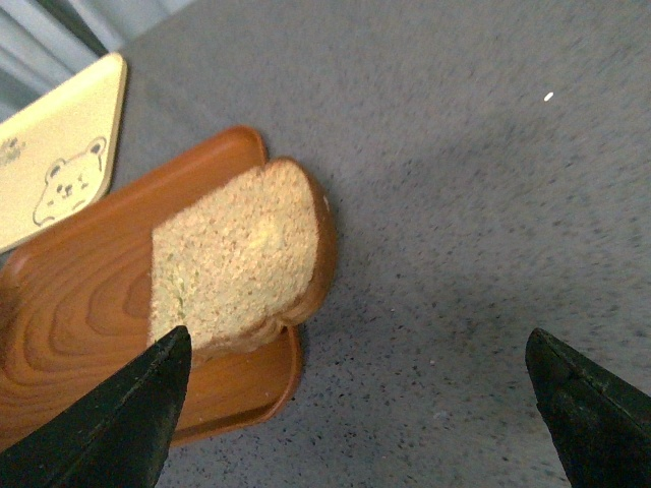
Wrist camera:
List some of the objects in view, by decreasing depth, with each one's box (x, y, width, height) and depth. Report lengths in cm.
- beige bear cutting board: [0, 54, 126, 198]; 46.6 cm
- brown plastic tray: [0, 127, 302, 323]; 34.4 cm
- bread slice: [149, 159, 188, 208]; 23.4 cm

